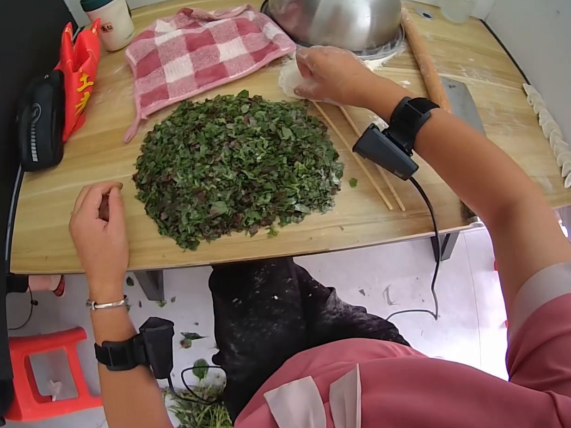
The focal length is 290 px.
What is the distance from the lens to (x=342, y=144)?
0.37 metres

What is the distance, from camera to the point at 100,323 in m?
0.25

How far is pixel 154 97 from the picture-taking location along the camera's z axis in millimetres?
380

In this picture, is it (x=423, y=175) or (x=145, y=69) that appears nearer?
(x=423, y=175)

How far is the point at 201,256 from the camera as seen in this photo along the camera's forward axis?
1.045 ft

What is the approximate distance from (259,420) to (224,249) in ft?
0.64

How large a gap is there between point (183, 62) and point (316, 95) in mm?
231

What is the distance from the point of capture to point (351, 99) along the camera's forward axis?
314 mm

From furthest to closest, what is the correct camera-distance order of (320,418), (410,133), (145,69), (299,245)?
(145,69), (299,245), (410,133), (320,418)

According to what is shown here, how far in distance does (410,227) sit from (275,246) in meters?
0.17

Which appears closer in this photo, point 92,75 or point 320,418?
point 320,418

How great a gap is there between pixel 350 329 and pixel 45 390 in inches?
52.69

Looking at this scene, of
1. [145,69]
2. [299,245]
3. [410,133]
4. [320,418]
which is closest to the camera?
[320,418]

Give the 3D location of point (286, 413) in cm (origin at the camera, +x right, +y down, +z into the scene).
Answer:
(0.1, 19.4, 22.8)

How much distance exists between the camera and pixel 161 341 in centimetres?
28.2

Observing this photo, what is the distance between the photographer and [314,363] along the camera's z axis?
35.9 centimetres

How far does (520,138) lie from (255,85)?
0.51 m

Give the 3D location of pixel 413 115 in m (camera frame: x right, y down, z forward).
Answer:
(0.138, -0.105, 0.271)

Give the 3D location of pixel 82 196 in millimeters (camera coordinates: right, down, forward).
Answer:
(-233, -21, 267)

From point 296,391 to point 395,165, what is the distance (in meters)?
0.27

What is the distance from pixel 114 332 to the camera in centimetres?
25.4

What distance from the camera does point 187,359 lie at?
35.26 inches

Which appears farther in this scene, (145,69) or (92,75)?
(145,69)
